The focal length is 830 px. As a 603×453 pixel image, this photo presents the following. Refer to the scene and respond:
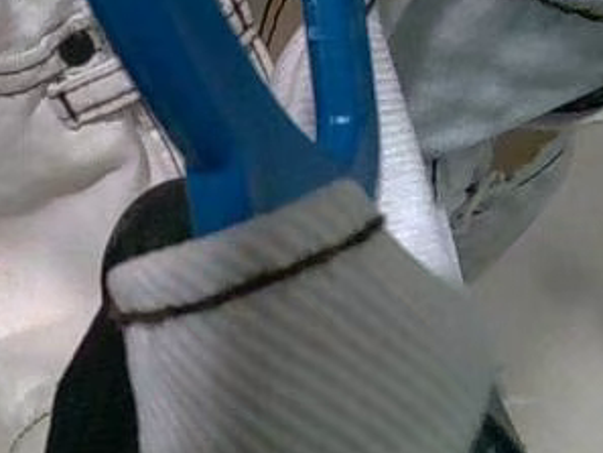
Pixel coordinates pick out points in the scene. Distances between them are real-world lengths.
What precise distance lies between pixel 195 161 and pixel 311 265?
0.012m

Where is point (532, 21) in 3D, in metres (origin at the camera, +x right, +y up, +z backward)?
(0.032, 0.029, -0.122)

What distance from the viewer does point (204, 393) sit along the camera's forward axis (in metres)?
0.066

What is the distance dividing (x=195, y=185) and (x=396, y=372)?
0.022m

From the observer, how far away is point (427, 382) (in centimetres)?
7.2

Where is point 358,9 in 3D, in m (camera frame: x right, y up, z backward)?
(0.005, 0.021, -0.081)

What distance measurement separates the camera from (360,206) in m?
0.071

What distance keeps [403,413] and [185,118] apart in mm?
30

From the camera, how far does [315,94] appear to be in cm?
8.1

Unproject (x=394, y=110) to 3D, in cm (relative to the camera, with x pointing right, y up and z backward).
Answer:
(1.0, 1.2, -8.9)

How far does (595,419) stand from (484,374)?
0.628m

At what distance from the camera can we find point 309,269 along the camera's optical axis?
0.066 meters

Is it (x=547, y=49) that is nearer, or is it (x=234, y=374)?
(x=234, y=374)

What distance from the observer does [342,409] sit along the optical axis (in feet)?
0.222

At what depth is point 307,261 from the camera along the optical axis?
0.216 feet

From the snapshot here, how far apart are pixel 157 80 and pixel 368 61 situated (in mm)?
27

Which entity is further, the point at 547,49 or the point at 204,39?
the point at 547,49

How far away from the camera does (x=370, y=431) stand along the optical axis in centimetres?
6.9

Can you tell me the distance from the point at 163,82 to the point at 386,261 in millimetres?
24

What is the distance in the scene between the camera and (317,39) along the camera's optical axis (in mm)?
81
